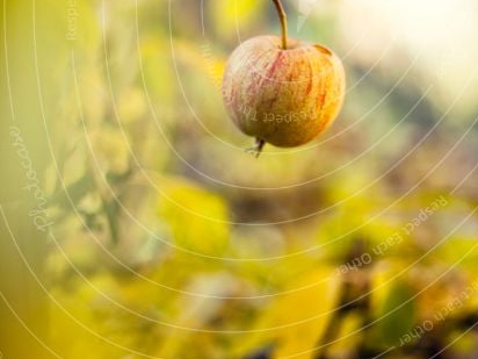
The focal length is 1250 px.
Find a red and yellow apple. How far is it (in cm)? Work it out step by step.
Pixel: (283, 90)
Edge pixels: (223, 84), (342, 95)
Size in the image = √((342 − 223)² + (95 − 84)²) = 120 px
True size ≈ 5.6 cm
Distance from the camera = focal length × true size / size in the image = 1250 × 5.6 / 120 = 58.3 cm
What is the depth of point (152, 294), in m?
0.720
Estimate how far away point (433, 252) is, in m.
0.699
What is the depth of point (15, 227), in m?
0.666
